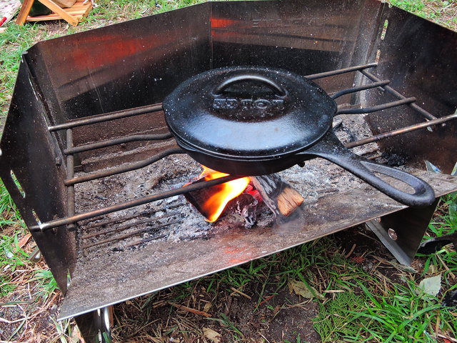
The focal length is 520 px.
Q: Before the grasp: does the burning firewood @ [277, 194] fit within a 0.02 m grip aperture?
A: no
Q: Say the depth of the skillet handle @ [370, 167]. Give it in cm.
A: approximately 65.4 cm
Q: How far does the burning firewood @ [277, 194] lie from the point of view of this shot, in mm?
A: approximately 847 mm
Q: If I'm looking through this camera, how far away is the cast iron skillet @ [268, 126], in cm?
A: approximately 67.2 cm
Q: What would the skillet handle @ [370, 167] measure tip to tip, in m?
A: approximately 0.162 m
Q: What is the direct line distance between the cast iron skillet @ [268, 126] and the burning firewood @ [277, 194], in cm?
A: approximately 20.1 cm
